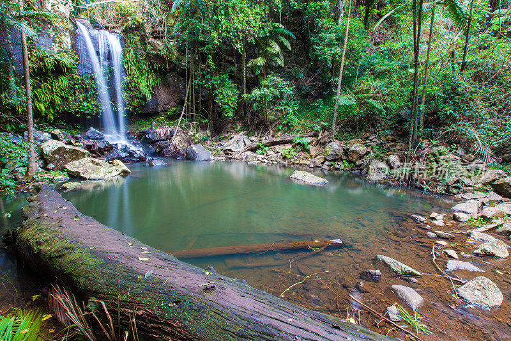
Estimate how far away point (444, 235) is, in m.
3.266
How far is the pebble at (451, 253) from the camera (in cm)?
276.6
